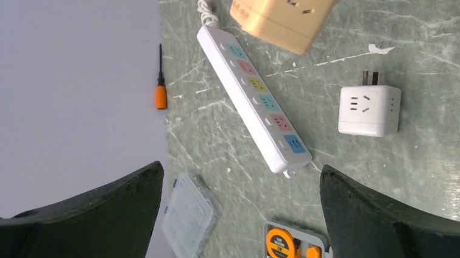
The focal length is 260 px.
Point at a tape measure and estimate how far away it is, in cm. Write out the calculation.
Pixel: (284, 251)
Edges: (266, 238), (300, 254)
Size in the image = sqrt((300 - 266)^2 + (254 - 238)^2) = 38 px
Physical size ≈ 6.3 cm
Depth = focal length * physical size / size in the image = 260 * 6.3 / 38 = 43.1 cm
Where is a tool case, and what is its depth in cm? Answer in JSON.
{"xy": [311, 238], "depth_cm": 40.3}
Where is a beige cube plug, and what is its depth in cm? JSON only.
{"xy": [280, 15], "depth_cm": 17.9}
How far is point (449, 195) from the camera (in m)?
0.295
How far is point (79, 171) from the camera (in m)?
0.596
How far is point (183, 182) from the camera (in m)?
0.617
